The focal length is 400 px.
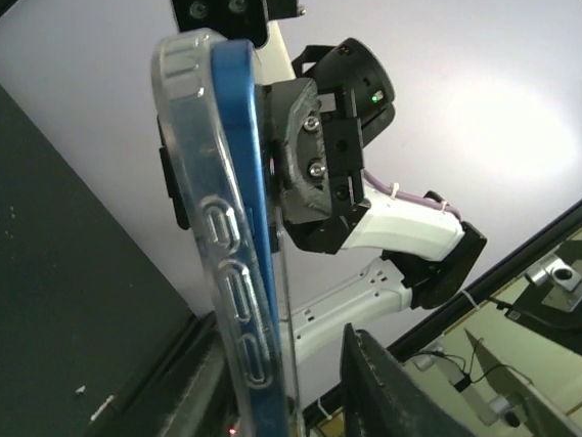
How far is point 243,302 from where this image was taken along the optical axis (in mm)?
72

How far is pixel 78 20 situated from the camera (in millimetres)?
760

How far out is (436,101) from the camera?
0.759 meters

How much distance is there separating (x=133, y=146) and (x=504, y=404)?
90.5 cm

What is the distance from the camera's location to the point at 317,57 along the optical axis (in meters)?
0.285

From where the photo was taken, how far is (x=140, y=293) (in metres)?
0.641

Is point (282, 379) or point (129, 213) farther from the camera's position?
point (129, 213)

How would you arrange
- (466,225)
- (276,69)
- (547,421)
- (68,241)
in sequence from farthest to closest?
(547,421)
(68,241)
(466,225)
(276,69)

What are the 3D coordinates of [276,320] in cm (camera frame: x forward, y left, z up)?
(7.7, 0.3, -2.0)

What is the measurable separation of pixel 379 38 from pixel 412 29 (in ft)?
0.207

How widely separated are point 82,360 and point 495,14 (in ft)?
2.857

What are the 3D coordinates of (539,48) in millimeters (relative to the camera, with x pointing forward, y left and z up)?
(747, -465, 318)

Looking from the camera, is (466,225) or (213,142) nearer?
(213,142)

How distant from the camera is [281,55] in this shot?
20.6cm

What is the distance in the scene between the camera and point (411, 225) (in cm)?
41.6

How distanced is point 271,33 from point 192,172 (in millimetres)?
157

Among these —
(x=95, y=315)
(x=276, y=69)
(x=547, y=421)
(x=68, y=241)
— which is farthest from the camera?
(x=547, y=421)

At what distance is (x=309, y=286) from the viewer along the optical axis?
79.3 cm

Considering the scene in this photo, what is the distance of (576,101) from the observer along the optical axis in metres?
0.755

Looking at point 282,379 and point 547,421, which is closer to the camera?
point 282,379

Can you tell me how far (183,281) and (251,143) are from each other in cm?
78.5

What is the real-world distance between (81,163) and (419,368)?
78.7cm

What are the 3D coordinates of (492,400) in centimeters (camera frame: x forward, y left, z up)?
(82.6, -41.1, -37.1)
